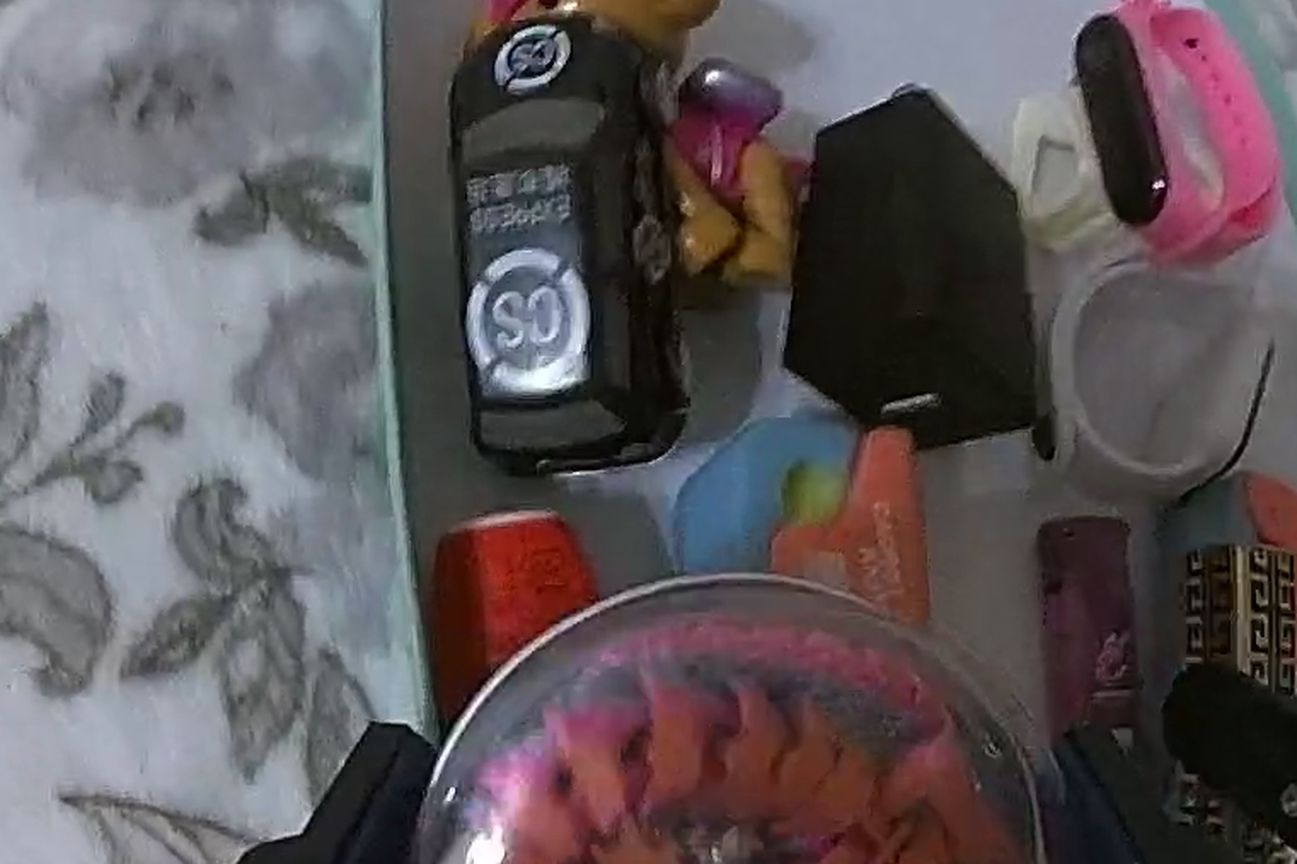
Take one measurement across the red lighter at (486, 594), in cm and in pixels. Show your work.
Real span ≈ 2.6 cm
Edges: (429, 644), (569, 524)
Apparent span = √((569 − 429)² + (644 − 524)²) = 184 px
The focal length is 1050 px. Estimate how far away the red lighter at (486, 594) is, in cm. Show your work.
Depth = focal length × real span / apparent span = 1050 × 2.6 / 184 = 14.8 cm
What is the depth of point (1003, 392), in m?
0.17
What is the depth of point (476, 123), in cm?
14.7
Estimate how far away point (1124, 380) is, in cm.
21.6
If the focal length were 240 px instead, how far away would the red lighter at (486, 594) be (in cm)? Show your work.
Depth = focal length × real span / apparent span = 240 × 2.6 / 184 = 3.4 cm
